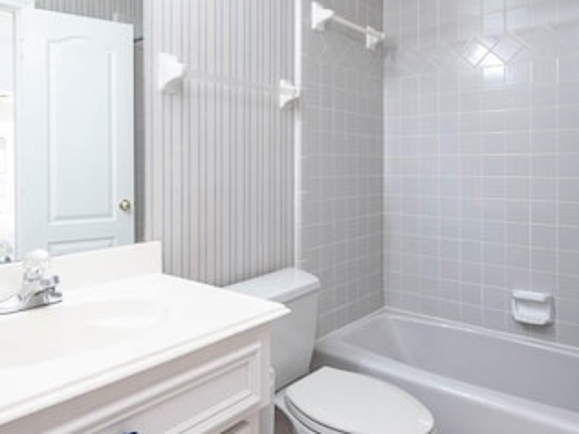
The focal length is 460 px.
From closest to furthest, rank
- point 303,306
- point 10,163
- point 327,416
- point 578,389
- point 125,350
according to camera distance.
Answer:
1. point 125,350
2. point 10,163
3. point 327,416
4. point 303,306
5. point 578,389

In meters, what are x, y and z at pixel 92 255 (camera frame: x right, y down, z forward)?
(-0.52, 0.09, 1.24)

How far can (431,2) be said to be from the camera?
2.21m

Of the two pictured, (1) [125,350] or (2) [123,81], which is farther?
(2) [123,81]

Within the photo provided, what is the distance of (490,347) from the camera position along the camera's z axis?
221 centimetres

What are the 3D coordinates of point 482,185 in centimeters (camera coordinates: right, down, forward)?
(90, -16, 218)

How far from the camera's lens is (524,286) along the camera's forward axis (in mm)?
2134

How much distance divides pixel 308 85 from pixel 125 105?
84 centimetres

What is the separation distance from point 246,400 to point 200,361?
18cm

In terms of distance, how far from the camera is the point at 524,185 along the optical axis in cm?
208

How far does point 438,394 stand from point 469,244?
82 cm

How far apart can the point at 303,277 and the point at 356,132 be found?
84cm

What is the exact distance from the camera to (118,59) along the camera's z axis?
50.8 inches

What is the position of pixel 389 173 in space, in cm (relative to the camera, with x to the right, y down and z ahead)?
(53, -25, 245)

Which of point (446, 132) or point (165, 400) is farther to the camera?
point (446, 132)

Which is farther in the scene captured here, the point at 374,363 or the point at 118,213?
the point at 374,363

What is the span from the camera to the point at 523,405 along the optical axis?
1574mm

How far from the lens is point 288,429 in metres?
1.71

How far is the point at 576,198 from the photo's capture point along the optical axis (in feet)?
6.49

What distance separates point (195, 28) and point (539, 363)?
6.45ft

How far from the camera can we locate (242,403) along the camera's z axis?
1021 millimetres

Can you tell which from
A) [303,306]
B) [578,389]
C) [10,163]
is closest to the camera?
[10,163]

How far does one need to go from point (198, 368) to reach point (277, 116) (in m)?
1.12
